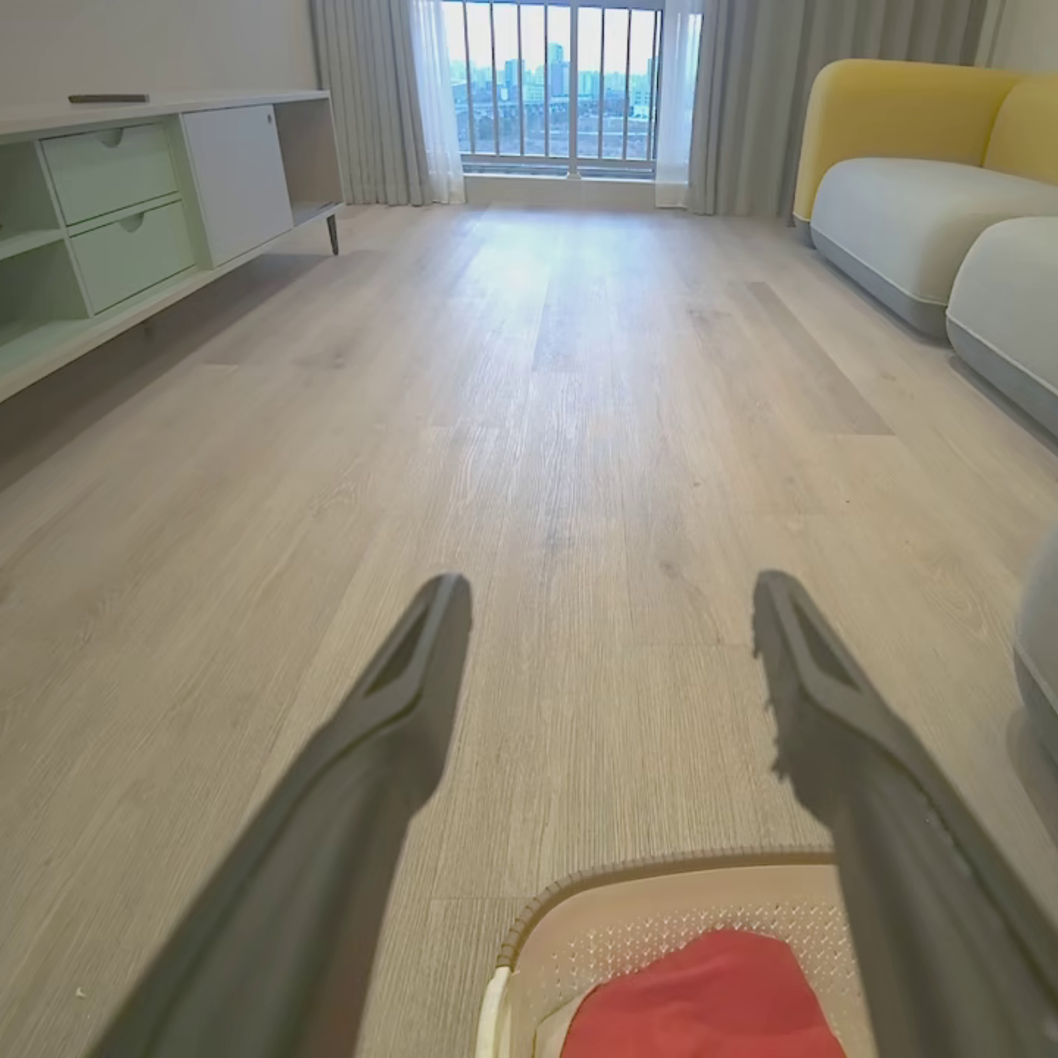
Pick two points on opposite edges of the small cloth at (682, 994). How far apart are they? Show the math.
Actual size ≈ 15.3 cm
Edges: (588, 994), (813, 994)
Size in pixels = 813 - 588 = 225 px
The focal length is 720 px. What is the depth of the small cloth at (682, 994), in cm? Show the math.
Depth = focal length * actual size / size in pixels = 720 * 15.3 / 225 = 49.0 cm
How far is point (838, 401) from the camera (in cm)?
153.2
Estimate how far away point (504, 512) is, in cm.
110.5
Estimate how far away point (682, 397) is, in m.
1.517
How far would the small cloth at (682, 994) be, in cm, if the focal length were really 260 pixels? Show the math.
Depth = focal length * actual size / size in pixels = 260 * 15.3 / 225 = 17.7 cm
